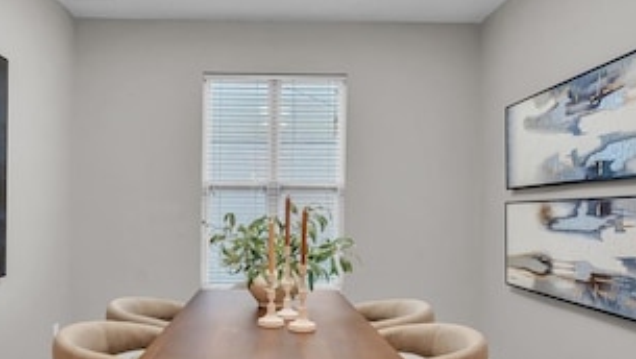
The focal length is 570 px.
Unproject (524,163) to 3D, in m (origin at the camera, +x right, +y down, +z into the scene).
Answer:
(1.31, -0.09, 3.80)

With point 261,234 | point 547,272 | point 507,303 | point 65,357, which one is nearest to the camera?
point 65,357

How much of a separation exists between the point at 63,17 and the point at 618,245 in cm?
388

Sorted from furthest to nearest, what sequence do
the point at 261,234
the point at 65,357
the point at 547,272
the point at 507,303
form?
the point at 507,303 → the point at 547,272 → the point at 261,234 → the point at 65,357

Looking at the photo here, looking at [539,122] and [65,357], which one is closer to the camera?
[65,357]

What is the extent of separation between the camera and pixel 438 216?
4.62 meters

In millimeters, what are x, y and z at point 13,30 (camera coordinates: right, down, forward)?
(-1836, -891, 3349)

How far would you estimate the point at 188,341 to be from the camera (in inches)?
74.6

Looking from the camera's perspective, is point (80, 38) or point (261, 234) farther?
point (80, 38)

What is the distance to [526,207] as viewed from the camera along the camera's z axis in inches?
147

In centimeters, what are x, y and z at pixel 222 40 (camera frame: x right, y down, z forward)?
(-77, -108, 452)

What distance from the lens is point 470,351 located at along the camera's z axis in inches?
80.5

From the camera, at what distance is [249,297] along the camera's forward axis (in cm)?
295

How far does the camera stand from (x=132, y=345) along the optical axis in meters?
2.39

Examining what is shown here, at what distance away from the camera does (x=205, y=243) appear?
4.46 meters

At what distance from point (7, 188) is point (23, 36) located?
99 cm

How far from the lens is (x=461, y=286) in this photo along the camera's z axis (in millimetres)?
4583

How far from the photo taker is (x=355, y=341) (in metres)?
1.96

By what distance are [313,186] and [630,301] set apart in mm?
2464

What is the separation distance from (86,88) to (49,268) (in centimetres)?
143

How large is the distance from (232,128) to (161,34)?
2.99 feet

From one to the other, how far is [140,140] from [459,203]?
102 inches

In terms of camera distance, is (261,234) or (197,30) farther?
(197,30)
